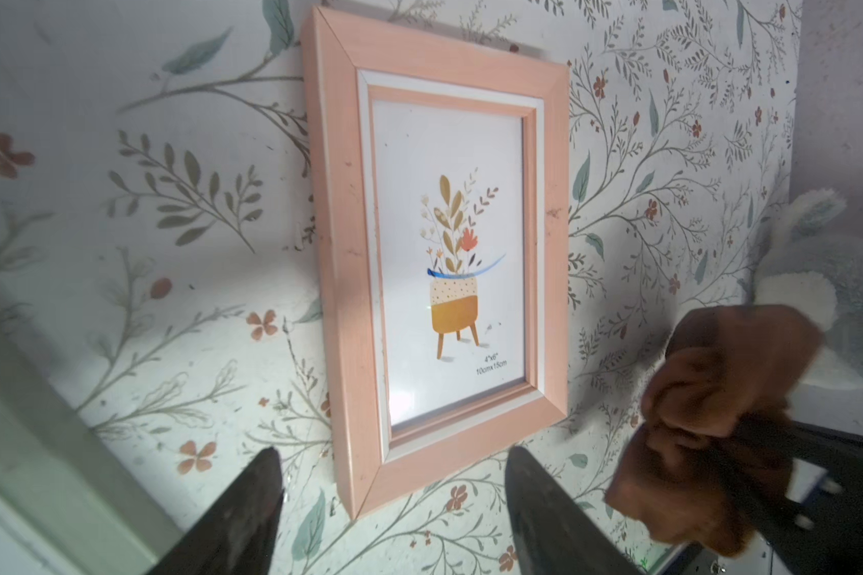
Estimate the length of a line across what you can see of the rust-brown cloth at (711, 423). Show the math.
True span ≈ 14.3 cm
Edges: (669, 542), (754, 306)
Span in pixels = √((754 − 669)² + (542 − 306)²) = 251 px
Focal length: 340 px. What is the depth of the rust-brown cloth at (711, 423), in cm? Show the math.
Depth = focal length × true span ÷ span in pixels = 340 × 14.3 ÷ 251 = 19.4 cm
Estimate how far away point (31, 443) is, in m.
0.101
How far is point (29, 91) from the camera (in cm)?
10.3
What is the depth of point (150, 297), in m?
0.122
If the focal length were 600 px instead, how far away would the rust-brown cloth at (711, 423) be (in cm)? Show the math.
Depth = focal length × true span ÷ span in pixels = 600 × 14.3 ÷ 251 = 34.2 cm
